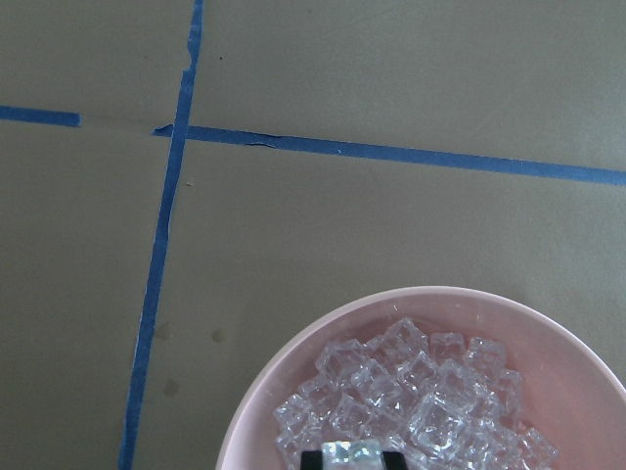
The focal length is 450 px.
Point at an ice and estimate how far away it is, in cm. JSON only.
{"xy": [446, 345], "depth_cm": 26.6}
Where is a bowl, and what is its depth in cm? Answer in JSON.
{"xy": [574, 399], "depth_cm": 23.4}
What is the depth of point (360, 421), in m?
0.26
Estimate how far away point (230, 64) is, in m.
0.33
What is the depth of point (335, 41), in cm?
33.2
